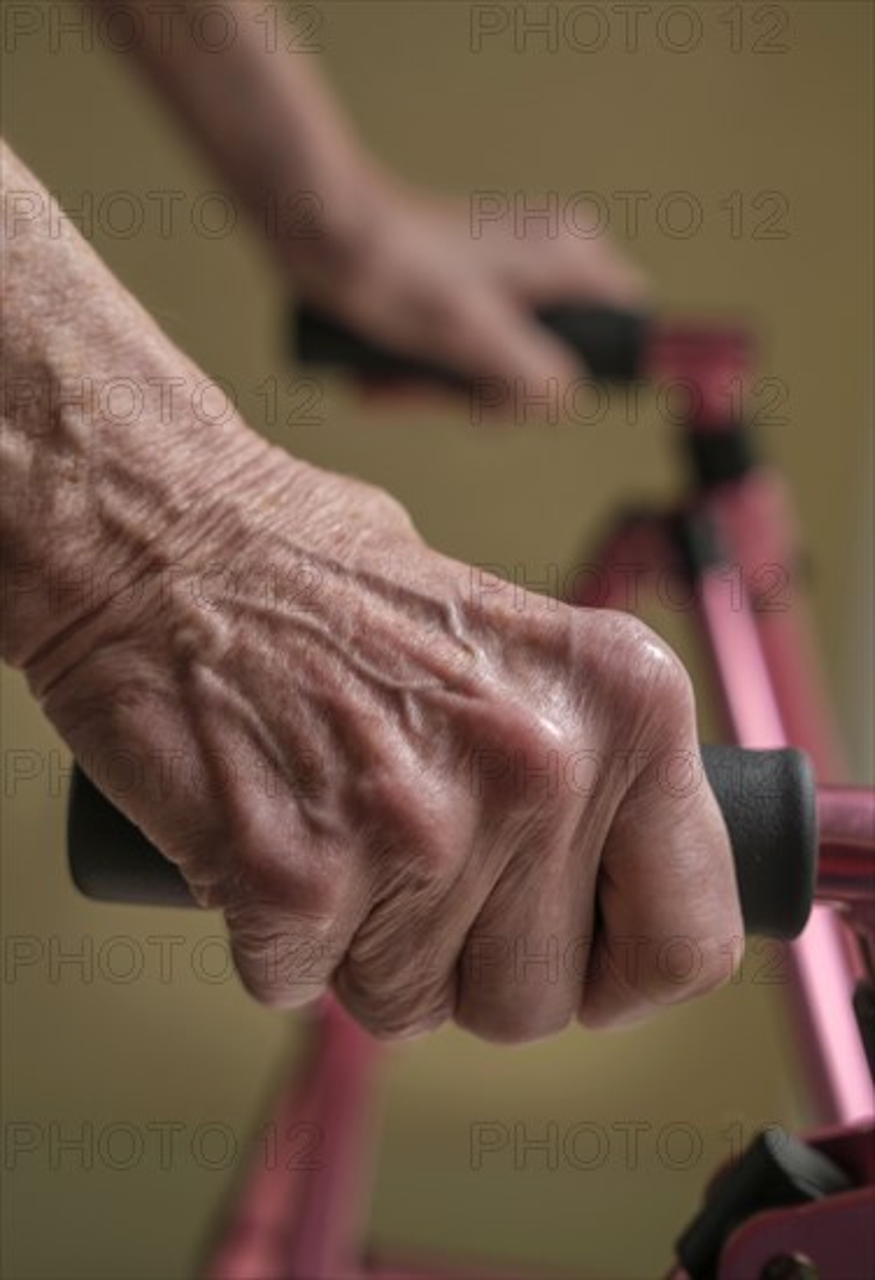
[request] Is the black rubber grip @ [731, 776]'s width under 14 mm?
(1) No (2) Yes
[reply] (1)
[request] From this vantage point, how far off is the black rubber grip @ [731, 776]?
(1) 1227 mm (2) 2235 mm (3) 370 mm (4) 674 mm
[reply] (3)
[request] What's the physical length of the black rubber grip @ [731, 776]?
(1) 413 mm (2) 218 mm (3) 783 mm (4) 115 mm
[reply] (4)
